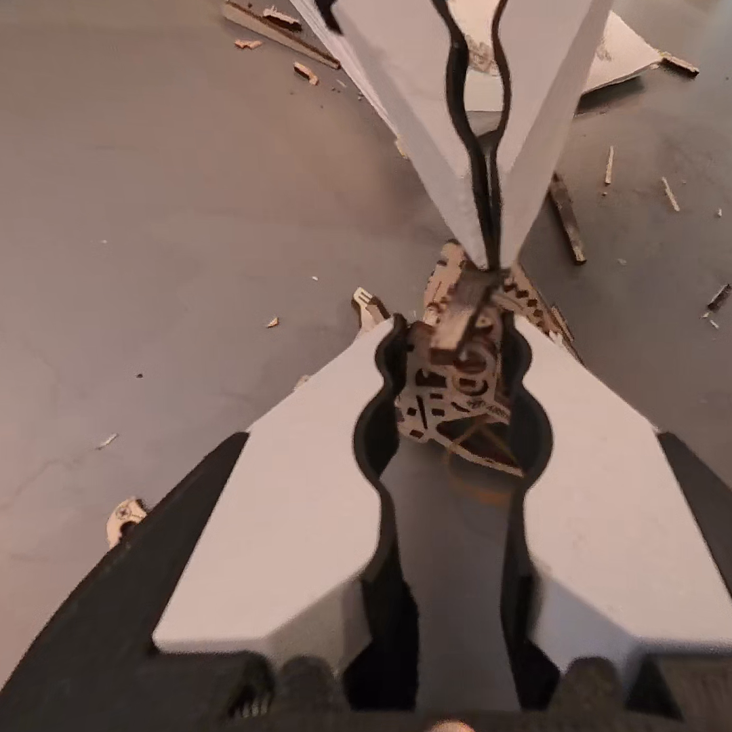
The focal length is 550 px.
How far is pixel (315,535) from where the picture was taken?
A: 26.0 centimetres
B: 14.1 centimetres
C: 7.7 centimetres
C: 7.7 centimetres

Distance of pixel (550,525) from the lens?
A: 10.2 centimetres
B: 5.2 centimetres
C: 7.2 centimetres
C: 7.2 centimetres

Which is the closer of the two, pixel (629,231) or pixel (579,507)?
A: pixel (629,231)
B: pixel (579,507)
B: pixel (579,507)

